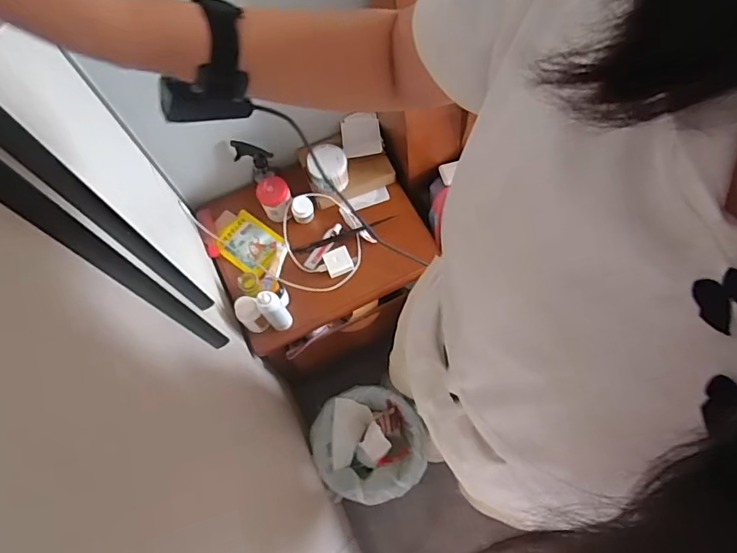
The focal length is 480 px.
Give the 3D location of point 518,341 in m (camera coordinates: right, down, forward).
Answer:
(0.082, 0.035, 0.257)

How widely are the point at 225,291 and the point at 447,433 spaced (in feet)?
2.371

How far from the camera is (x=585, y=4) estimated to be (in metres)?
0.215

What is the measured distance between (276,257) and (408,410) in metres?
0.482

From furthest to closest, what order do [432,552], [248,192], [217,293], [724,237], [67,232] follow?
[432,552] → [248,192] → [217,293] → [67,232] → [724,237]

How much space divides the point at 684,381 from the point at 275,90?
34.2 cm

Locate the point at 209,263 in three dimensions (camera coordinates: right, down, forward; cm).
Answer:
(-34.8, -2.8, 109.4)

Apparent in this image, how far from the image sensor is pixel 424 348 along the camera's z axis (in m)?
0.471

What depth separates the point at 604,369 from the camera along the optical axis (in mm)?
208

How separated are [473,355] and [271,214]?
0.866m

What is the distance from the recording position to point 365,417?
4.088ft

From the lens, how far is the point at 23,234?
39.9cm

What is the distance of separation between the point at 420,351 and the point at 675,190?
13.03 inches

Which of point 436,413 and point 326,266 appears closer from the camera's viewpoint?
point 436,413

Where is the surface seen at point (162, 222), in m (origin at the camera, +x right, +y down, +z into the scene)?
(-0.433, -0.114, 1.060)

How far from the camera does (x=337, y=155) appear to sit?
1.046m

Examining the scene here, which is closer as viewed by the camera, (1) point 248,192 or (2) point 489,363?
(2) point 489,363

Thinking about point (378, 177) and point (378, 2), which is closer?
point (378, 2)

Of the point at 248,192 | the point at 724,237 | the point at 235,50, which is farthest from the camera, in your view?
the point at 248,192

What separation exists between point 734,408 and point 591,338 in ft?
0.198

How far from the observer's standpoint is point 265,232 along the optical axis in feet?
3.674

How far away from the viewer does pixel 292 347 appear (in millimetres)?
1077

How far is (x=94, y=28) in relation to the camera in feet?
1.001
